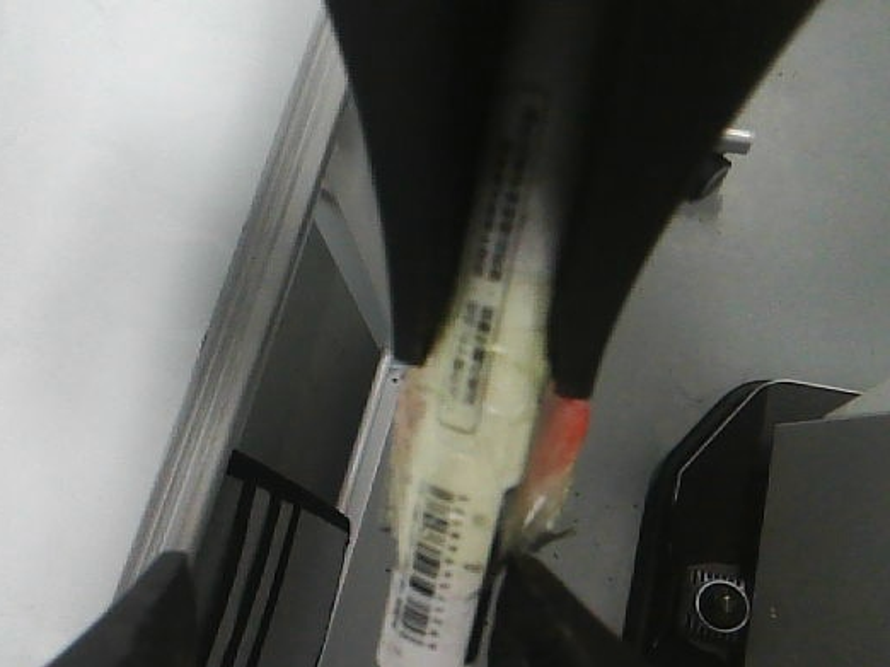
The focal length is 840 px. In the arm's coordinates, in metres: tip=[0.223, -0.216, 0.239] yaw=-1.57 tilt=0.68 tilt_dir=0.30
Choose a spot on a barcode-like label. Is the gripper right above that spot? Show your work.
Barcode-like label: at (440, 512)
Going straight down, the gripper lands at: (357, 616)
Error right in the image ≈ 0.014 m
Error up in the image ≈ 0.014 m
Image right, in the arm's axes = (cos(yaw), sin(yaw)) = (cos(-1.57), sin(-1.57)) = (0.001, -1.000)
Image up, in the arm's axes = (-sin(yaw), cos(yaw)) = (1.000, 0.001)
Move = error right × image right + error up × image up = 0.014 × (0.001, -1.000) + 0.014 × (1.000, 0.001) = (0.014, -0.014) m
Target = tip + move = (0.223, -0.216) + (0.014, -0.014) = (0.237, -0.230) m
Distance to move = √(0.014² + (-0.014)²) = 0.01980 m
Lined up (within 0.02 m)? 0.01980 < 0.02, so yes
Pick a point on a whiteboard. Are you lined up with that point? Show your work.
Whiteboard: at (28, 174)
Going straight down, the gripper lands at: (357, 616)
Error right in the image ≈ -0.105 m
Error up in the image ≈ 0.115 m
Image right, in the arm's axes = (cos(yaw), sin(yaw)) = (cos(-1.57), sin(-1.57)) = (0.001, -1.000)
Image up, in the arm's axes = (-sin(yaw), cos(yaw)) = (1.000, 0.001)
Move = error right × image right + error up × image up = -0.105 × (0.001, -1.000) + 0.115 × (1.000, 0.001) = (0.115, 0.105) m
Target = tip + move = (0.223, -0.216) + (0.115, 0.105) = (0.338, -0.111) m
Distance to move = √(0.115² + 0.105²) = 0.156 m
Lined up (within 0.02 m)? 0.156 ≥ 0.02, so no
